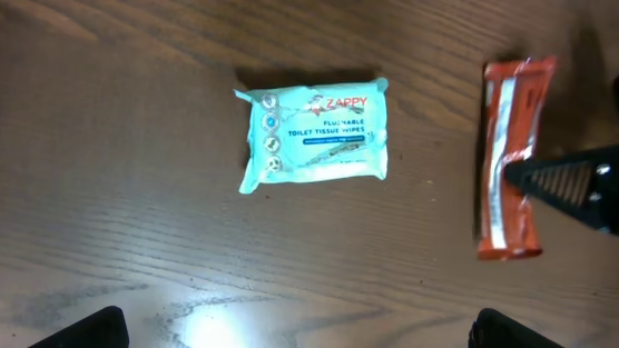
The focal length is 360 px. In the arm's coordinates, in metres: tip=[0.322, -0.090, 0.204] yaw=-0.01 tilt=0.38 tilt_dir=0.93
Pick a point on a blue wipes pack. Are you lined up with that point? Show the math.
Blue wipes pack: pixel (317, 137)
Where the gripper would land: (235, 204)
Gap right in the image ≈ 0.060 m
Gap up in the image ≈ 0.056 m
Image right, in the arm's axes = (cos(yaw), sin(yaw)) = (cos(-0.01), sin(-0.01)) = (1.000, -0.010)
Image up, in the arm's axes = (-sin(yaw), cos(yaw)) = (0.010, 1.000)
Move = gap right · image right + gap up · image up = 0.060 · (1.000, -0.010) + 0.056 · (0.010, 1.000) = (0.061, 0.055) m
Goal = tip + move = (0.322, -0.090) + (0.061, 0.055) = (0.383, -0.035) m
Distance to move = √(0.061² + 0.055²) = 0.082 m
Lined up (within 0.02 m)? 0.082 ≥ 0.02, so no
